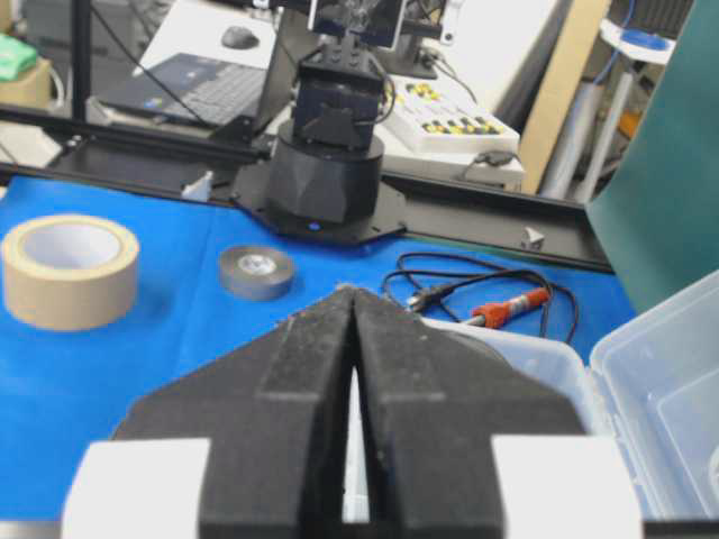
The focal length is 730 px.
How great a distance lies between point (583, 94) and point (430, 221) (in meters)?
1.641

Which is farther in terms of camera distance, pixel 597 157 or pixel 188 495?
pixel 597 157

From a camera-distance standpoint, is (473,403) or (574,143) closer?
(473,403)

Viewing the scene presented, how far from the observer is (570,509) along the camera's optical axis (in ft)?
0.250

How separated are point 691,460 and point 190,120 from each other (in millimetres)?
779

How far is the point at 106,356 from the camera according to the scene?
570 millimetres

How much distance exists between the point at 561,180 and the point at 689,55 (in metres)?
1.720

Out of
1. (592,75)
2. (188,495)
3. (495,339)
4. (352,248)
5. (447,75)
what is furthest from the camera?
(592,75)

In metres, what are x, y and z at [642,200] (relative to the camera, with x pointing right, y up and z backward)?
(0.321, 0.089, -0.815)

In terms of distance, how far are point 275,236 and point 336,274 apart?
9.1 cm

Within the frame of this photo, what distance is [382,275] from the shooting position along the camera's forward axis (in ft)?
2.464

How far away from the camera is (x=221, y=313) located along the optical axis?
64.5 cm

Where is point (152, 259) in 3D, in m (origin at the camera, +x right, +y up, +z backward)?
(-0.195, 0.019, -0.701)

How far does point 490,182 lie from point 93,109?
0.587 metres

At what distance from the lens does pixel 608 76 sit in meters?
2.360

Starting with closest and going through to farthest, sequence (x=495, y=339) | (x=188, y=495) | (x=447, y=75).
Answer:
(x=188, y=495) → (x=495, y=339) → (x=447, y=75)

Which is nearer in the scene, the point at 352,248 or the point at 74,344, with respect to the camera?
the point at 74,344

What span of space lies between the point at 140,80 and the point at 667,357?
0.880 metres

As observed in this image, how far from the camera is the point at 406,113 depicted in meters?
1.170

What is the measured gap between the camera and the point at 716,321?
0.545 m

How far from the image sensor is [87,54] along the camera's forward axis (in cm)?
93.9

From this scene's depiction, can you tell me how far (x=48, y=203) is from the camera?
758 mm

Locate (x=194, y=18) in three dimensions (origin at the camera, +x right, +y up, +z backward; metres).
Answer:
(-0.331, 0.541, -1.511)
